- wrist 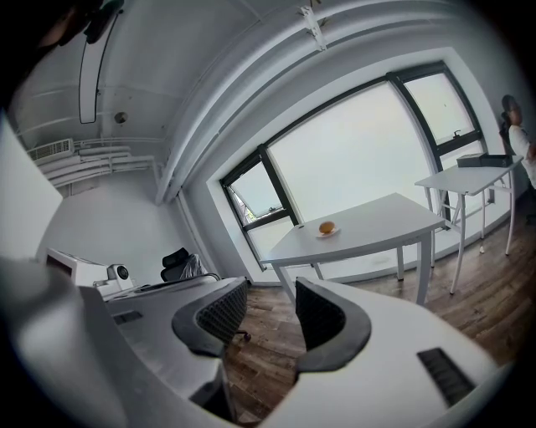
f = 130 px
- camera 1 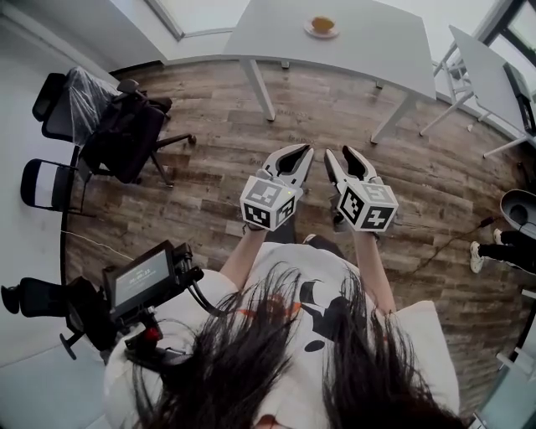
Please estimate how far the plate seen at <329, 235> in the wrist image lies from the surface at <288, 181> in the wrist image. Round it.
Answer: 0.99 m
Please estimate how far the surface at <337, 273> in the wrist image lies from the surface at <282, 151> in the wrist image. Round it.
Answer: 1.53 m
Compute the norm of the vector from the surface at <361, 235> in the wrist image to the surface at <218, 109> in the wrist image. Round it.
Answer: 1.37 m
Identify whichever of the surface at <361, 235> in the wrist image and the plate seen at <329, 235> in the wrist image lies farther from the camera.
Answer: the plate seen at <329, 235> in the wrist image
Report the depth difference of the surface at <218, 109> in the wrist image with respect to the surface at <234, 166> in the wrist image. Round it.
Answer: -0.79 m
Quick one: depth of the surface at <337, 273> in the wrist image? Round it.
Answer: 1.20 m
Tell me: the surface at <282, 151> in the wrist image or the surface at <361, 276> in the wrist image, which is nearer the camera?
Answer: the surface at <361, 276> in the wrist image
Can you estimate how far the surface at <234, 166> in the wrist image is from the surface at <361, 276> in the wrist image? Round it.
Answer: 2.01 m
